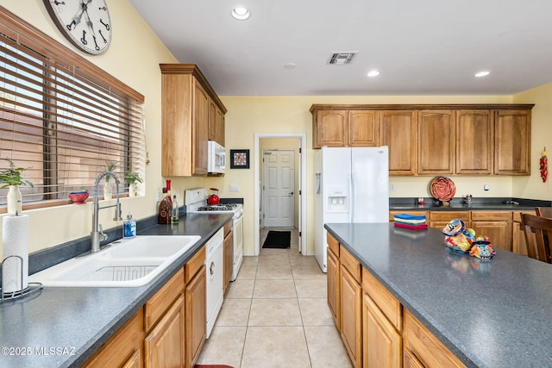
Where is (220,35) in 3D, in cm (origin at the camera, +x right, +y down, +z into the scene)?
(-52, -138, 240)

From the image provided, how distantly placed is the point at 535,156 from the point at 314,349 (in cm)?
432

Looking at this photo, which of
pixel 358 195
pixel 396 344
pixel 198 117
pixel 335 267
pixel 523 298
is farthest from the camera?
pixel 358 195

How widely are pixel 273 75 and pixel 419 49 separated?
1.65 metres

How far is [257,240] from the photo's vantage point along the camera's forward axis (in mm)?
4246

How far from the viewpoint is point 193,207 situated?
3336mm

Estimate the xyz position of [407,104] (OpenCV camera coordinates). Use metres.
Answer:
(1.96, -1.18, 3.84)

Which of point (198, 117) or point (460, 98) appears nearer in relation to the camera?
point (198, 117)

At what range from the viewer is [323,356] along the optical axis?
6.19 ft

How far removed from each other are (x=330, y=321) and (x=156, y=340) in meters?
1.68

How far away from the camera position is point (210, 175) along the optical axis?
3561 mm

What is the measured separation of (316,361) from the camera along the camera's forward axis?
1.83 meters

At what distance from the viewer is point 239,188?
166 inches

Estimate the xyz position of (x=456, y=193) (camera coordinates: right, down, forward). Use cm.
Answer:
(293, 15, 417)

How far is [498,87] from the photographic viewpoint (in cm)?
380

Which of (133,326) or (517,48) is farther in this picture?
(517,48)

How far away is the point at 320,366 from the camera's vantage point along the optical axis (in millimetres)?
1787

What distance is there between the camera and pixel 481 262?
4.13 ft

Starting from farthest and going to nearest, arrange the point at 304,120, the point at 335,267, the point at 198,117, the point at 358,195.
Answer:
the point at 304,120, the point at 358,195, the point at 198,117, the point at 335,267

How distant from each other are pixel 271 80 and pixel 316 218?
6.90 ft

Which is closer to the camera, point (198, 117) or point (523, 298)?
point (523, 298)

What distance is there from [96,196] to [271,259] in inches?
119

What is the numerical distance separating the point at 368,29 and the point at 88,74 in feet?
7.32
